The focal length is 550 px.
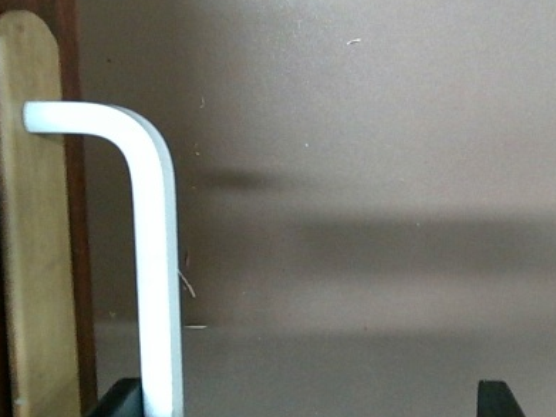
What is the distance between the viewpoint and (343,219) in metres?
0.28

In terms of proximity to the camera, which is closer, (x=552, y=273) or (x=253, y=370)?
(x=552, y=273)

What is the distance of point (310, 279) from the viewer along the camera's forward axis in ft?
0.95

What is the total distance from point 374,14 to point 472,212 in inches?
4.34

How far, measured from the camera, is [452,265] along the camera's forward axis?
278 millimetres

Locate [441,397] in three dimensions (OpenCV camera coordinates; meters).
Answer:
(0.088, 0.102, 0.292)

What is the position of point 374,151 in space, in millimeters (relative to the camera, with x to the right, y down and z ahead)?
(49, -29, 273)

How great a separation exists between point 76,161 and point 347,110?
14.2 centimetres

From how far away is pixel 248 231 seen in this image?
0.29 metres

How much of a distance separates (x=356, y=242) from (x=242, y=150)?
0.07 m

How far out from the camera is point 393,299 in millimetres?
285

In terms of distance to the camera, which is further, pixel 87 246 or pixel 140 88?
pixel 140 88

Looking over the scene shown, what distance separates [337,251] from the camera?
0.28 m

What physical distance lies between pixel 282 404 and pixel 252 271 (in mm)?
76

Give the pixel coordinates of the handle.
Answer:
[157,264]

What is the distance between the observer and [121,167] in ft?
0.95

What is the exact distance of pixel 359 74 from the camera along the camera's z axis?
267 mm
